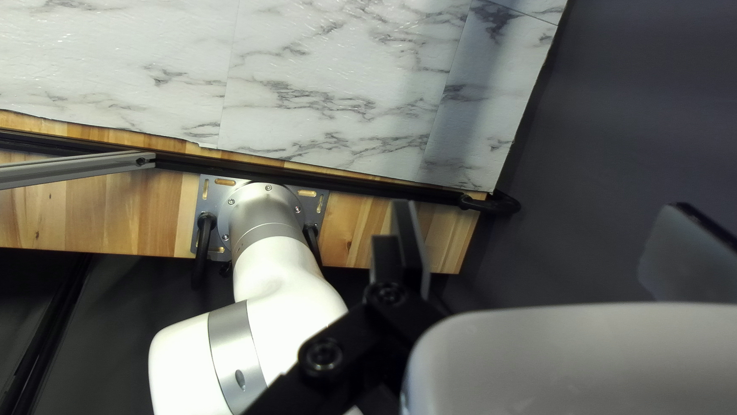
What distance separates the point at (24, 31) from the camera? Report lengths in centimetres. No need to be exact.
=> about 45 cm
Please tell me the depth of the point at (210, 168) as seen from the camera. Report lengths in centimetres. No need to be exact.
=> about 57 cm
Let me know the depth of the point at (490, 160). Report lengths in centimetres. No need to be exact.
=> about 73 cm
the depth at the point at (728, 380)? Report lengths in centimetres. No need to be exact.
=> about 7 cm
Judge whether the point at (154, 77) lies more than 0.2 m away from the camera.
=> yes
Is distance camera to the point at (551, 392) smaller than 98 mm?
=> yes
